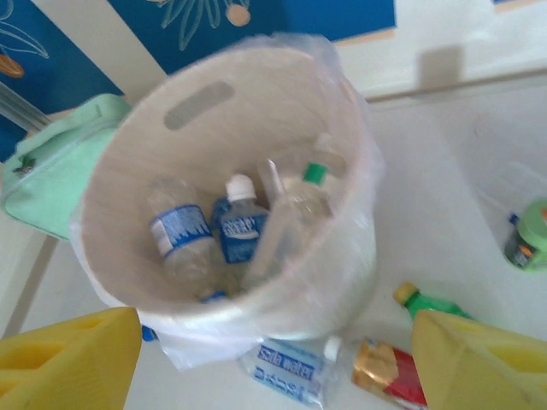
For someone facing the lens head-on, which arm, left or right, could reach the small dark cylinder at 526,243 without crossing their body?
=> Left.
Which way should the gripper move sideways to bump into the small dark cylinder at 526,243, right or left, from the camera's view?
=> Right.
